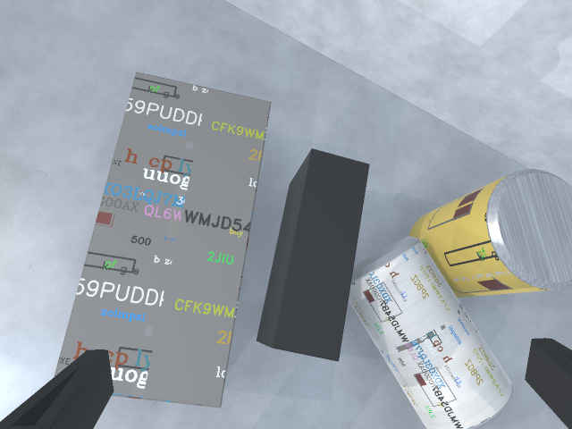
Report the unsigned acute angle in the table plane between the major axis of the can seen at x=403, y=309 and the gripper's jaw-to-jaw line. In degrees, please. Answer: 60
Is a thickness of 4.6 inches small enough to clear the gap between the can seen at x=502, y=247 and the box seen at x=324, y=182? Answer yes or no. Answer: No
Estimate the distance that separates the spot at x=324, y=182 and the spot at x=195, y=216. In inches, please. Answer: 3.3
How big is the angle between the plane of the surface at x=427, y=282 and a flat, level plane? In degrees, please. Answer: 14
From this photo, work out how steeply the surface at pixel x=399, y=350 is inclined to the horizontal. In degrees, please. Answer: 59
